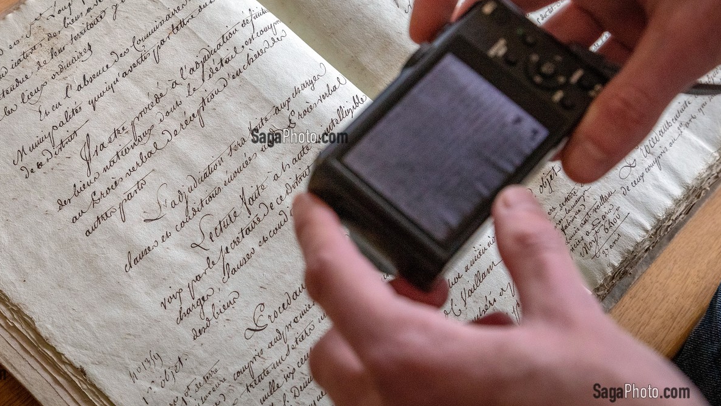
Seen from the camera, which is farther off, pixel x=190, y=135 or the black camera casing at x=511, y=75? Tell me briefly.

Pixel x=190, y=135, by depth.

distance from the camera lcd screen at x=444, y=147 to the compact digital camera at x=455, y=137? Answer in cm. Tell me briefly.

Best guess: 0.5cm.

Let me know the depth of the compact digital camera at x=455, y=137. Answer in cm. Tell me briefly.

24.5cm, roughly.

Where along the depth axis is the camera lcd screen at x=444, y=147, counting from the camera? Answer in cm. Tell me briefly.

Estimated at 24.3cm.

